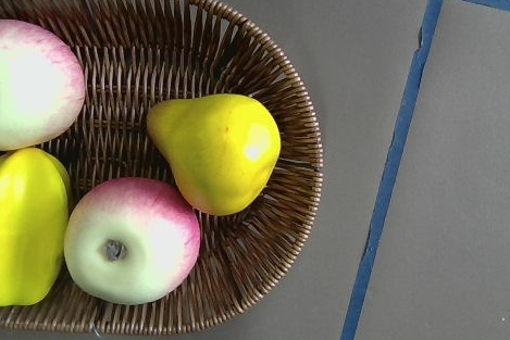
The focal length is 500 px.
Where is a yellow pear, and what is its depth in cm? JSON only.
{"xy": [219, 140], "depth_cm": 28.6}
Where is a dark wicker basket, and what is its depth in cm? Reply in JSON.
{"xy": [150, 42], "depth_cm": 34.8}
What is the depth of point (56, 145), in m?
0.357
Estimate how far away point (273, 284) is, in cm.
33.4
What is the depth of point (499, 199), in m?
0.369
